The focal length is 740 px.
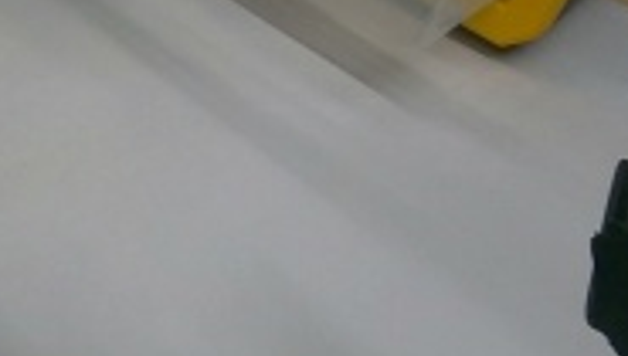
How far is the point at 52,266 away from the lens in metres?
0.18

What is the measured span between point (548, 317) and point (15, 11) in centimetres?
20.2

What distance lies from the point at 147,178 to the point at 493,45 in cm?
18.9

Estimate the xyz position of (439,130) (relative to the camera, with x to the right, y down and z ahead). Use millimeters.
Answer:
(44, -17, 277)

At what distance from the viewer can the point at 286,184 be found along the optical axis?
229mm

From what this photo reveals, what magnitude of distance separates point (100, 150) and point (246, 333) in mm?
73

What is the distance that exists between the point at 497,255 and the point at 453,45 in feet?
0.41

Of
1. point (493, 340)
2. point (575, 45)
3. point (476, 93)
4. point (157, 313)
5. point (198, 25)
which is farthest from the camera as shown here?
point (575, 45)

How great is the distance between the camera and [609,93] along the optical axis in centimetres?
33.7

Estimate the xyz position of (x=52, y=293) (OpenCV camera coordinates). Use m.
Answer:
(-0.064, 0.028, 0.173)

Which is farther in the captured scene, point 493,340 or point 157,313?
point 493,340

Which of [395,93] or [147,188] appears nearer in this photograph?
[147,188]

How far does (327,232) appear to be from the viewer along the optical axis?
0.22 metres

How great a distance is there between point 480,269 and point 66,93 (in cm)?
13.9

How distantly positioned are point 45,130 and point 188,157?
0.04 m

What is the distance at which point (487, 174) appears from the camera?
0.871ft

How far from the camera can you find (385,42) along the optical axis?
27.0 cm

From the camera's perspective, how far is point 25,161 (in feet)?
0.66

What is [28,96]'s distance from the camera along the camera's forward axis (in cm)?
22.1

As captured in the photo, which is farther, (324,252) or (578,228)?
(578,228)

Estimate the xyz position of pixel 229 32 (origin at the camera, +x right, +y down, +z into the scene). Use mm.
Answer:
(-34, -57, 284)

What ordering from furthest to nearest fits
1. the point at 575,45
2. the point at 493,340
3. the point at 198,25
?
the point at 575,45, the point at 198,25, the point at 493,340

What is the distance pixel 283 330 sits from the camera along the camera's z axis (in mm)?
188
